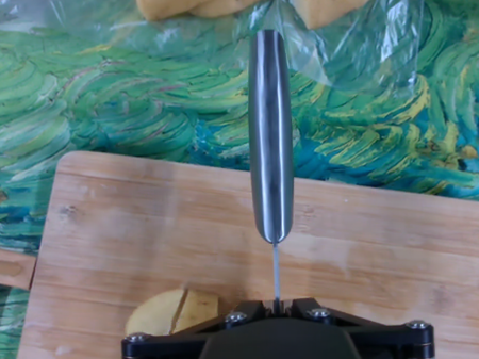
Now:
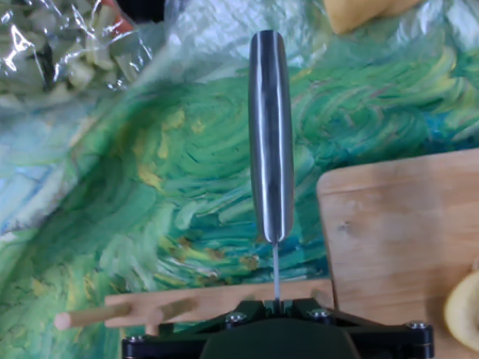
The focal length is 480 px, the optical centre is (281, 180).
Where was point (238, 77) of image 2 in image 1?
[33, 34]
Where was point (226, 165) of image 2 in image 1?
out of view
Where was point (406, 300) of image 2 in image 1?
[100, 301]
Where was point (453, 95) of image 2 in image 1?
[239, 112]
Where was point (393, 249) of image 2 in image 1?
[108, 246]
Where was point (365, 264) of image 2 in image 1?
[74, 253]
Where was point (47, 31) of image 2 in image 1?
out of view
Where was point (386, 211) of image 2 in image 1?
[117, 206]
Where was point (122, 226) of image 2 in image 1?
out of view
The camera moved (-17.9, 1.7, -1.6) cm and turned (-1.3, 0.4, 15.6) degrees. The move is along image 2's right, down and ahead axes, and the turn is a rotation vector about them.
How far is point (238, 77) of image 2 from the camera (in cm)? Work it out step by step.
In image 1: (33, 34)
Lens distortion: small
Without the rotation = (33, 34) rotated by (1.3, -0.4, -15.6) degrees = (-5, 95)
Disparity in x = -5 - 238 = -243 px
Pixels from centre = -5 - 281 = -286 px
Depth = (focal length · move right - pixels from centre · move ahead) / disparity = (480 · (-17.9) - (-286) · (-1.6)) / (-243) = (-8592 - 457.6) / (-243) = -9049.6 / (-243) = 37.2 cm
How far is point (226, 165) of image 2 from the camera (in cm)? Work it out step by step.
In image 1: out of view, so can't triangulate
Estimated depth ≈ 36.0 cm
